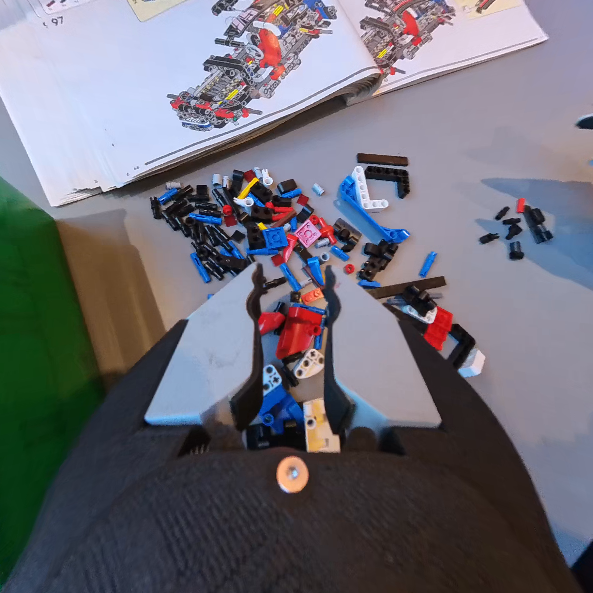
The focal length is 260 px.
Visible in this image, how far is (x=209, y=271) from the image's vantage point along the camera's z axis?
19.1 cm

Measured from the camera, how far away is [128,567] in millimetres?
40

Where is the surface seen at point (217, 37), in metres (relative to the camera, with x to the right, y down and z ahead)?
(-0.063, -0.209, 0.206)

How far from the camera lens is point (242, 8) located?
0.684ft

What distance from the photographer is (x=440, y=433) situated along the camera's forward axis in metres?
0.061

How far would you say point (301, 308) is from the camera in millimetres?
185

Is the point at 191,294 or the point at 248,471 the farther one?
the point at 191,294

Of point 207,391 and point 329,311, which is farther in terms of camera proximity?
point 329,311

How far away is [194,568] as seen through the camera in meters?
0.040

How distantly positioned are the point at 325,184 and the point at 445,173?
0.118 metres

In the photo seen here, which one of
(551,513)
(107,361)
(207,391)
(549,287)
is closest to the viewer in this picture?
(207,391)

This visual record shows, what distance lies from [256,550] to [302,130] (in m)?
0.262

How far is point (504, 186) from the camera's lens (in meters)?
0.252

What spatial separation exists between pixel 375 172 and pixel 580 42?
0.339m

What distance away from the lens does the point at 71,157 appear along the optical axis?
0.184 m

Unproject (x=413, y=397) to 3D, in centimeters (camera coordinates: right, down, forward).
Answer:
(3.0, 2.6, 6.9)

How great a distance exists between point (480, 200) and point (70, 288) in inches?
13.38

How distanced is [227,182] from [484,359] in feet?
0.831

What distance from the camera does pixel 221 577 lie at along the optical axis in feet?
0.130

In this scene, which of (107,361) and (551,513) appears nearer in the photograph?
(107,361)

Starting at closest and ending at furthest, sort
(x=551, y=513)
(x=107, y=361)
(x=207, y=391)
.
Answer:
1. (x=207, y=391)
2. (x=107, y=361)
3. (x=551, y=513)

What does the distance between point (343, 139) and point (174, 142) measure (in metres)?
0.141

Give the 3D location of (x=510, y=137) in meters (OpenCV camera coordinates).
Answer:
(0.217, -0.162, 0.263)
